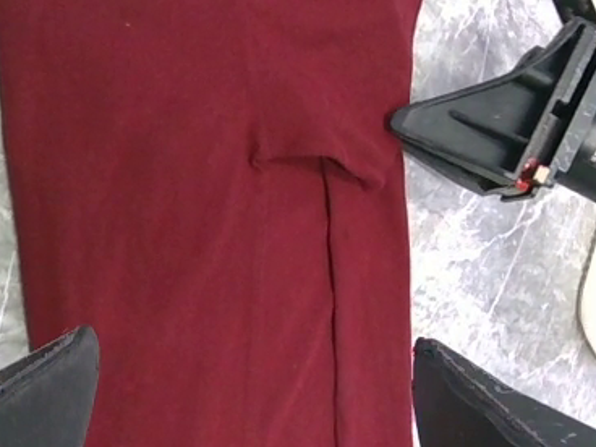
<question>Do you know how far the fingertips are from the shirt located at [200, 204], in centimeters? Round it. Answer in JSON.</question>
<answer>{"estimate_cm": 17}</answer>
